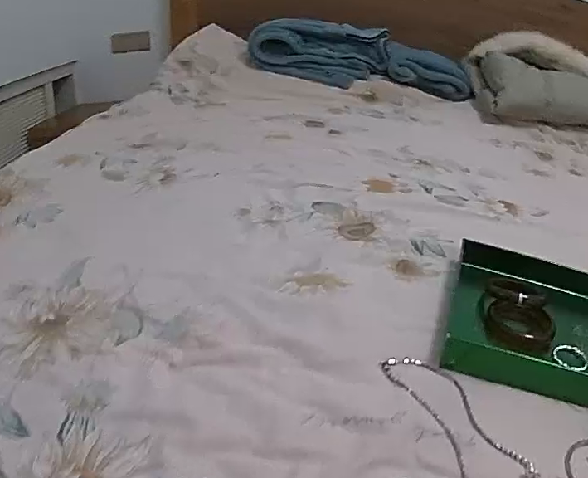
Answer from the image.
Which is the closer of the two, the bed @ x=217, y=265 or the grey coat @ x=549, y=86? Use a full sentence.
The bed @ x=217, y=265 and the grey coat @ x=549, y=86 differ in depth, and the closer of them is the bed.
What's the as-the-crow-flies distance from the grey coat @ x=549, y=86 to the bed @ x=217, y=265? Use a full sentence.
The estimated distance from the bed @ x=217, y=265 to the grey coat @ x=549, y=86 is 120.7 centimetres.
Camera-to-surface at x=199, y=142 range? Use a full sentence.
The camera sees the surface at x=199, y=142 at a depth of 104.5 centimetres.
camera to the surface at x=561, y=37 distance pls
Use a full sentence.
Relative to the camera, the surface at x=561, y=37 sits at a depth of 163.8 centimetres.
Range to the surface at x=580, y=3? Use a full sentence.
From the viewpoint of this photo, the surface at x=580, y=3 is 157.4 centimetres away.
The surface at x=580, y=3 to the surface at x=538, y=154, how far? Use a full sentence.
The surface at x=580, y=3 and the surface at x=538, y=154 are 96.2 centimetres apart.
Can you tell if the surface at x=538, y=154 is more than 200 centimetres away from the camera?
no
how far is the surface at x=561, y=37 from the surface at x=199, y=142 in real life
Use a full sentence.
The Euclidean distance from the surface at x=199, y=142 to the surface at x=561, y=37 measures 144.8 centimetres.
